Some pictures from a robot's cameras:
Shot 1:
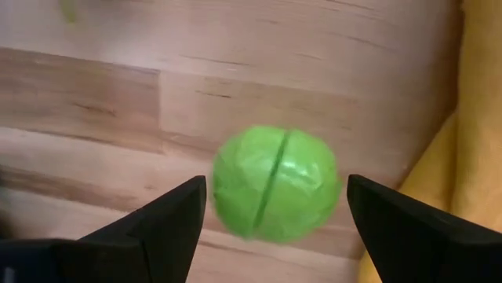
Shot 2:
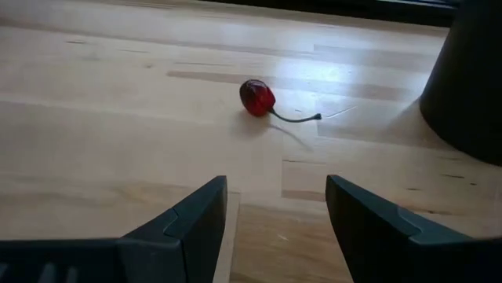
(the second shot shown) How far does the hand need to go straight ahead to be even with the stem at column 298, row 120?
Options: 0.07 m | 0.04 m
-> 0.07 m
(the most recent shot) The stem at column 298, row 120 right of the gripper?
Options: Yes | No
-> Yes
